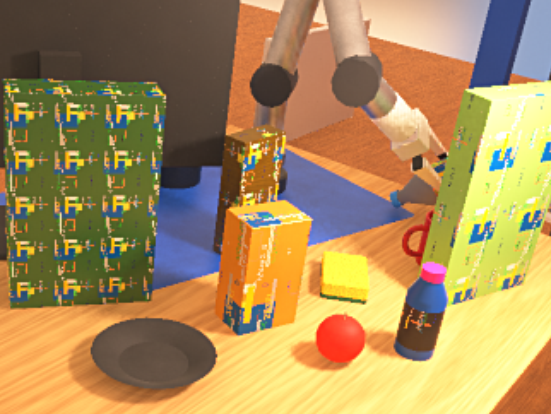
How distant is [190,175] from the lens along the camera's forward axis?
1490mm

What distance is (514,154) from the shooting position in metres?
1.165

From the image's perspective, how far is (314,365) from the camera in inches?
40.90

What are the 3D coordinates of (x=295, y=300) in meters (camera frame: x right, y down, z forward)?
(0.026, 0.124, 1.108)

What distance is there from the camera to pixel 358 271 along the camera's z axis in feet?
4.041

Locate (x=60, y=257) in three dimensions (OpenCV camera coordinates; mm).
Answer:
(-273, 64, 1053)

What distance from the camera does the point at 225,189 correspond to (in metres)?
1.239

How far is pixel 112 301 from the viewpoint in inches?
43.49

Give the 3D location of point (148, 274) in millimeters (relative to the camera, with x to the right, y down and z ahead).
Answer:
(-170, 90, 1105)

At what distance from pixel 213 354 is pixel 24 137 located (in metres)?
0.338

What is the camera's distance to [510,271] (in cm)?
128.6

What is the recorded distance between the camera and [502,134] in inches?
44.48

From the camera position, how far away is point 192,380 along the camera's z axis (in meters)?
0.944
